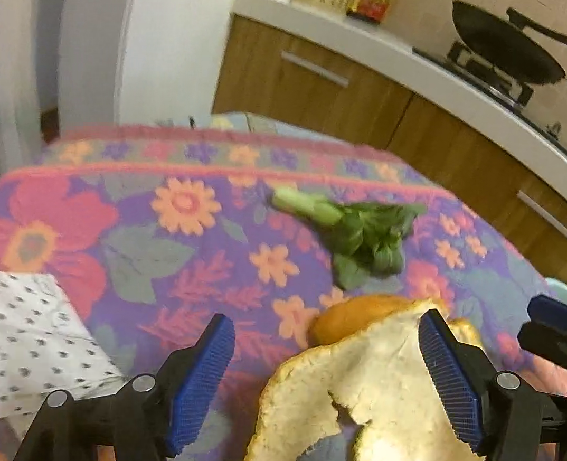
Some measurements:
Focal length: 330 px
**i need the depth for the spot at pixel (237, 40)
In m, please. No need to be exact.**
0.58 m

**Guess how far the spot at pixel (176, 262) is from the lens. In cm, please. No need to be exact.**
19 cm

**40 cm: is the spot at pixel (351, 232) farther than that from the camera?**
no

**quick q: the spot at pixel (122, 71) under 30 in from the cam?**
yes

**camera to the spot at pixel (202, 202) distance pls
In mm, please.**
229 mm

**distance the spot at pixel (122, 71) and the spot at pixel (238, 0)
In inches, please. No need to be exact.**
11 in

